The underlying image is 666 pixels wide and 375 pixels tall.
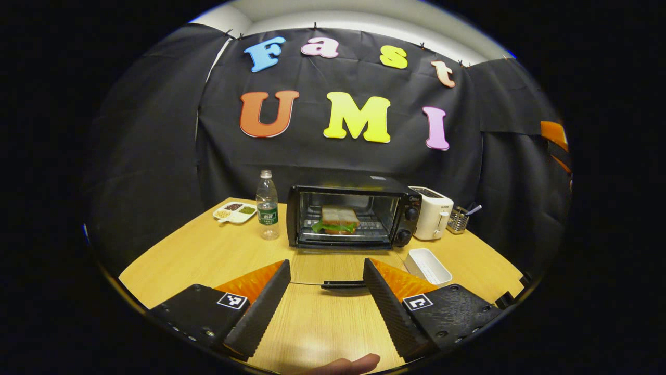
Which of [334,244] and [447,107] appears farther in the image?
[447,107]

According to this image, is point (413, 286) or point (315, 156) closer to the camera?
point (413, 286)

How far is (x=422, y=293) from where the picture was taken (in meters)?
0.074

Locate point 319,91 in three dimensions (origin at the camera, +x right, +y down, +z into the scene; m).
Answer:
(-0.057, -0.561, 0.690)

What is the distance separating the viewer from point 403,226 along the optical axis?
38.1 cm

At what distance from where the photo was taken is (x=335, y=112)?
725 millimetres

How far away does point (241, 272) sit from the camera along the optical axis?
285mm

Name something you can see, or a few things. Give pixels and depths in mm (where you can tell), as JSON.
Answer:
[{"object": "toaster", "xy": [430, 212], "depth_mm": 422}, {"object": "water bottle", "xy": [267, 205]}, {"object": "electric oven", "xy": [347, 216], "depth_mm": 442}, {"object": "table", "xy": [208, 255], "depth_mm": 302}, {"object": "handle", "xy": [343, 284], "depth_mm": 263}, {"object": "empty white tray", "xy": [427, 265], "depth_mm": 310}]

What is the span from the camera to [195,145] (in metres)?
0.624

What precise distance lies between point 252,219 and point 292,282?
1.063ft

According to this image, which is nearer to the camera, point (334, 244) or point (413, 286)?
point (413, 286)

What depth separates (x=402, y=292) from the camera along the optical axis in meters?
0.080

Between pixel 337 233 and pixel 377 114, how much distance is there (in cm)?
68.5

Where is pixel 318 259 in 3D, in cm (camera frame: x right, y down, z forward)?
(-3.0, 18.6, 37.0)

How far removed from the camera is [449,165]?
773 mm

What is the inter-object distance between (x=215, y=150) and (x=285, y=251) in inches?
27.94

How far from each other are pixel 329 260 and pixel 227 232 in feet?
1.064

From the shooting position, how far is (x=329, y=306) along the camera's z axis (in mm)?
232
